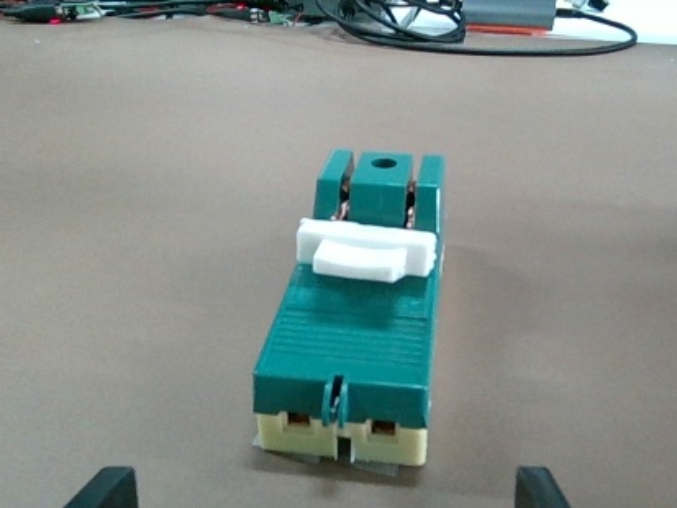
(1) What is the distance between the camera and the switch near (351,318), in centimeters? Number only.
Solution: 17
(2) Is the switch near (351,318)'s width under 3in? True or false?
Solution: true
